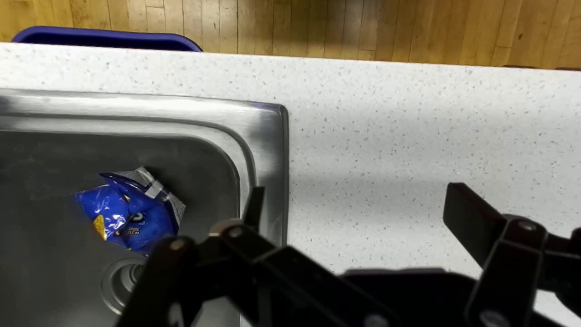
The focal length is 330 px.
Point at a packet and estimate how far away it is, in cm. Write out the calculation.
Position in the image: (130, 213)
Edges: (99, 235), (162, 185)
Size in the image = sqrt((162 - 99)^2 + (235 - 185)^2) = 80 px
Real size: about 9.8 cm
Distance = focal length * real size / size in the image = 330 * 9.8 / 80 = 40.4 cm
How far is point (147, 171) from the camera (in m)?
0.447
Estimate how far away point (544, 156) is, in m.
0.337
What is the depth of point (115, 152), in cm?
45.3
